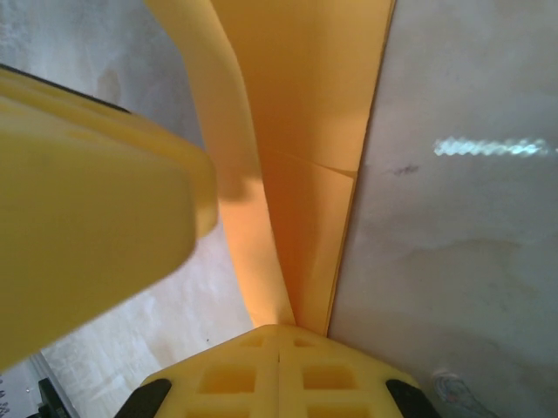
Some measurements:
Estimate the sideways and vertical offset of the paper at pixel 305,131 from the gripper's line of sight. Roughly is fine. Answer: right: 0.01 m, up: 0.06 m
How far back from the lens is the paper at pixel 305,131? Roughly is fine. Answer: 0.08 m
